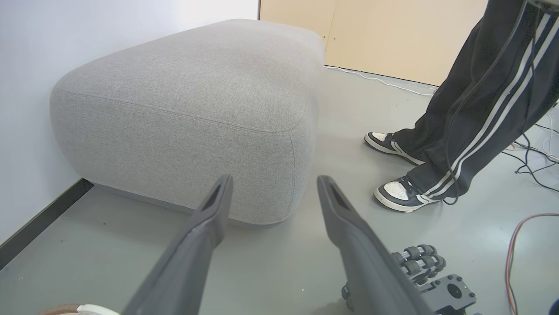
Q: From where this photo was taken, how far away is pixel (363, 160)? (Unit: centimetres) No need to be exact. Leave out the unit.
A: 87
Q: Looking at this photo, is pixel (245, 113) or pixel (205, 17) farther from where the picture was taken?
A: pixel (205, 17)
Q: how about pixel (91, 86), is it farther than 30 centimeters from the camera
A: Yes.
